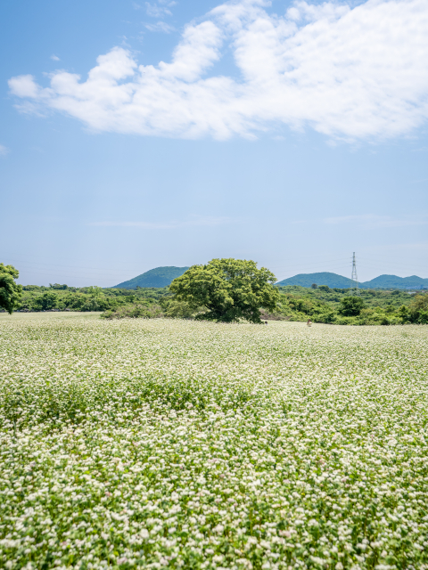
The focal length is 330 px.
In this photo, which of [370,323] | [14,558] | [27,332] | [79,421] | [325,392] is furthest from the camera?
[370,323]

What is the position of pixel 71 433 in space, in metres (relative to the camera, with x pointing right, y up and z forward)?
(-3.47, -3.63, 8.09)

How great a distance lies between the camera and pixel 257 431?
309 inches

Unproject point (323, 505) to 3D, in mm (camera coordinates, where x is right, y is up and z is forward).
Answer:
(1832, -3702, 5559)

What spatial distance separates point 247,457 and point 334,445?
2.10 meters

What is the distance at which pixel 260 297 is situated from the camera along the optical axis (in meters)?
40.2

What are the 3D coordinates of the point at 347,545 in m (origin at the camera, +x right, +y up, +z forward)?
(1.86, -3.65, 4.63)

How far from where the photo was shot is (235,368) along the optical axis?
13664 mm

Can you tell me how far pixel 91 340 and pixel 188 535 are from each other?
15.7 m

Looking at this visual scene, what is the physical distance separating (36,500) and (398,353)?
61.6ft

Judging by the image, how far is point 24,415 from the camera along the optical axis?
929 cm

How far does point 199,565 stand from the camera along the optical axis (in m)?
4.29

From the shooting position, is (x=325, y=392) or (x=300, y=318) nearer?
(x=325, y=392)

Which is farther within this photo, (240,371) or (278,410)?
(240,371)

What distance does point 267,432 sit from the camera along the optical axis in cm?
805

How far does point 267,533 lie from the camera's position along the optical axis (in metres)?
4.79

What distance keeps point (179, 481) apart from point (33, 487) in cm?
260

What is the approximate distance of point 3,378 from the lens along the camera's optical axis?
36.8 feet

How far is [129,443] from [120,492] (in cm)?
155

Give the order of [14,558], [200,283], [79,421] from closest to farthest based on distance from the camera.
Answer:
[14,558]
[79,421]
[200,283]

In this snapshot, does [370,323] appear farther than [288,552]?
Yes

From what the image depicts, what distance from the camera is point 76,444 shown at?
7.56 meters

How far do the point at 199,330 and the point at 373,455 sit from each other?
61.5 ft
